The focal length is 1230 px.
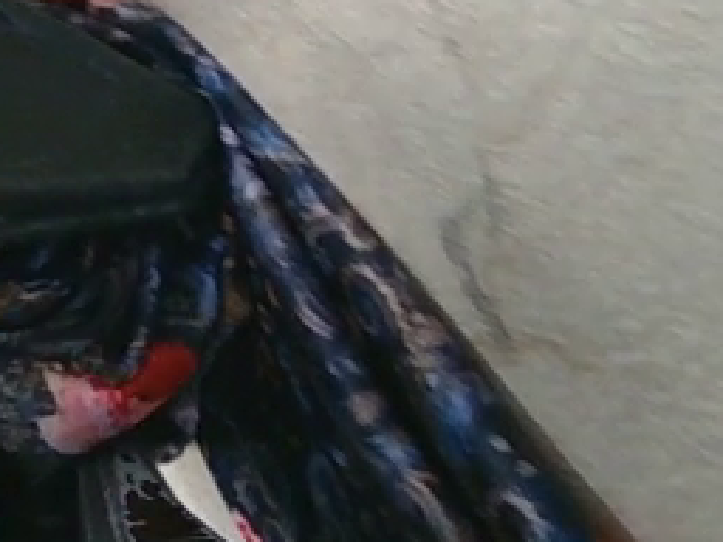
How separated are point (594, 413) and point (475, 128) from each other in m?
0.02

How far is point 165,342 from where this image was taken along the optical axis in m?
0.12

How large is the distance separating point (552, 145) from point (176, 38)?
0.05 meters

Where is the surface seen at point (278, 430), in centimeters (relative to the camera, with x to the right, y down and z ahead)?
(-0.9, 1.5, 12.4)

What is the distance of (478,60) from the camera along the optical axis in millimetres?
97

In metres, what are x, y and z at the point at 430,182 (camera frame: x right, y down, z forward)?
(0.005, -0.008, 0.108)

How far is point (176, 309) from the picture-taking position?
0.401ft

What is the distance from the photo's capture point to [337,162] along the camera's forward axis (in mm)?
119

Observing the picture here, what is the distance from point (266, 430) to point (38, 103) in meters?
0.04

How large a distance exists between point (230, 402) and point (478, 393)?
30 mm

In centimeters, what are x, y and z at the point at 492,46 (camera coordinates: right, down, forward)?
(0.9, -1.7, 9.5)

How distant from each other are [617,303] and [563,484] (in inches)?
0.76

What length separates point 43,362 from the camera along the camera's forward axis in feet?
0.40

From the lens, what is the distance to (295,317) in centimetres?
11.8

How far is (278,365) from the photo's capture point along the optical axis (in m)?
0.12

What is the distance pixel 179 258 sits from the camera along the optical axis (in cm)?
12.5

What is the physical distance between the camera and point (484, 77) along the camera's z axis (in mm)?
97
